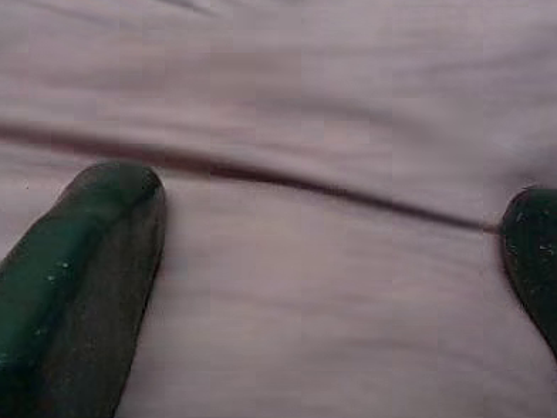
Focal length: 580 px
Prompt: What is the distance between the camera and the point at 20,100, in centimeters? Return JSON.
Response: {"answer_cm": 10.5}

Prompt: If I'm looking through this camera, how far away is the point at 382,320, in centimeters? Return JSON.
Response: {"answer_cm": 9.2}

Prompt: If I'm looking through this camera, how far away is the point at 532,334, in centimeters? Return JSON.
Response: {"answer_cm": 9.2}

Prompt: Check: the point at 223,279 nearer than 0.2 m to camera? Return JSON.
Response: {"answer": true}

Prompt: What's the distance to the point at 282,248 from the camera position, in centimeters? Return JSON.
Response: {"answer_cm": 9.8}

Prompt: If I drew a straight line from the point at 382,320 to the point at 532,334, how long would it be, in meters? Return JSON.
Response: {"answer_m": 0.025}

